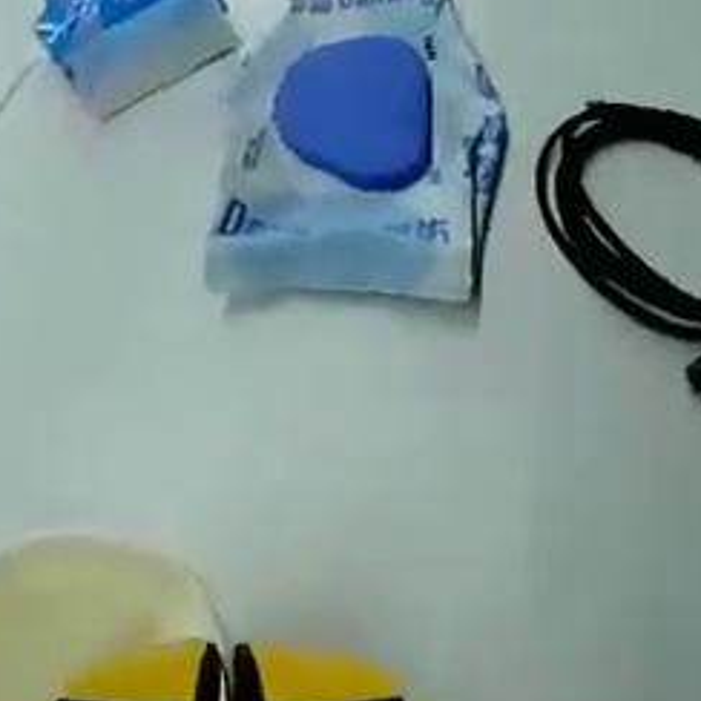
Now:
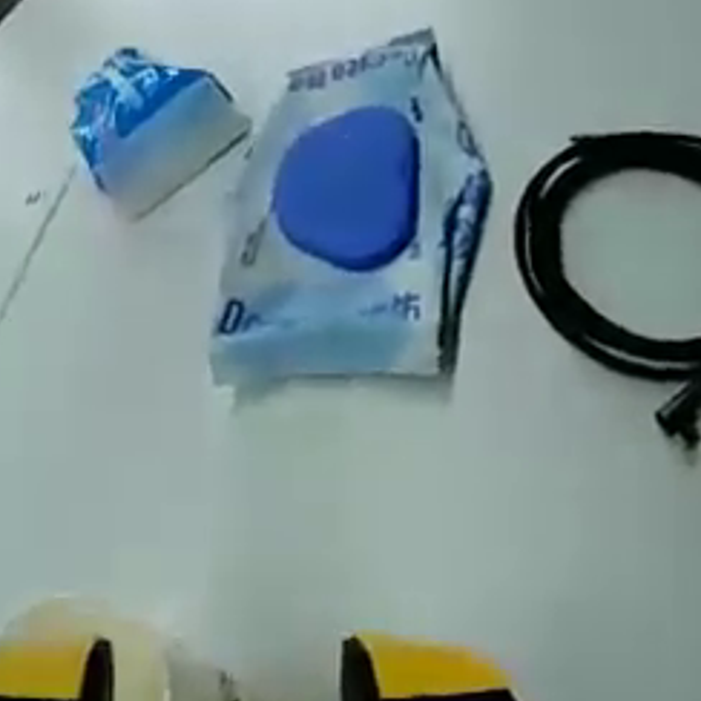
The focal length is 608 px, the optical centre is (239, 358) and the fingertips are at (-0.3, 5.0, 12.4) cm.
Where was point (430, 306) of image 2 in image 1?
[459, 231]
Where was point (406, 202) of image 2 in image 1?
[421, 133]
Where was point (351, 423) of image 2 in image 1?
[363, 344]
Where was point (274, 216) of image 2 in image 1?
[275, 126]
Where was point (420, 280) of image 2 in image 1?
[446, 205]
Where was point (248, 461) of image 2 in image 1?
[242, 380]
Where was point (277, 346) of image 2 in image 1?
[285, 253]
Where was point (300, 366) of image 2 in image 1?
[309, 278]
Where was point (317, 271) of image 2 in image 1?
[327, 185]
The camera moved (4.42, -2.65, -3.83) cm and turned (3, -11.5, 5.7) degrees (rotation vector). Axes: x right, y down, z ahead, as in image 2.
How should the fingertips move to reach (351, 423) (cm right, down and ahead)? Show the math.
In image 1: (363, 344)
Lens distortion: small
Corrected for the turn = (363, 344) rotated by (-3, 11.5, -5.7) degrees = (497, 357)
Shift in x = 497 - 351 = 146 px
Pixels from centre = 497 - 239 = 258 px
Depth = (focal length * move right - pixels from centre * move ahead) / shift = (608 * 4.42 - 258 * (-3.83)) / 146 = (2687.36 - (-988.14)) / 146 = 3675.5 / 146 = 25.2 cm
Right of the camera = (x - centre x) * depth / focal length = (351 - 239) * 25.2 / 608 = 4.6 cm
Down from the camera = (y - centre y) * depth / focal length = (423 - 358) * 25.2 / 608 = 2.7 cm
Offset = (right, down, depth) - fingertips = (4.6, 2.7, 25.2) - (-0.3, 5.0, 12.4) = (4.9, -2.3, 12.8) cm
Between the fingers? no
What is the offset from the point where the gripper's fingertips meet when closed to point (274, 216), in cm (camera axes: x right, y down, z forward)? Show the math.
In image 1: (275, 126)
Lens distortion: small
Corrected for the turn = (275, 126) rotated by (-3, 11.5, -5.7) degrees = (376, 147)
Shift in x = 376 - 274 = 102 px
Pixels from centre = 376 - 239 = 137 px
Depth = (focal length * move right - pixels from centre * move ahead) / shift = (608 * 4.42 - 137 * (-3.83)) / 102 = (2687.36 - (-524.71)) / 102 = 3212.07 / 102 = 31.5 cm
Right of the camera = (x - centre x) * depth / focal length = (274 - 239) * 31.5 / 608 = 1.8 cm
Down from the camera = (y - centre y) * depth / focal length = (216 - 358) * 31.5 / 608 = -7.4 cm
Offset = (right, down, depth) - fingertips = (1.8, -7.4, 31.5) - (-0.3, 5.0, 12.4) = (2.1, -12.4, 19.1) cm
Between the fingers? no
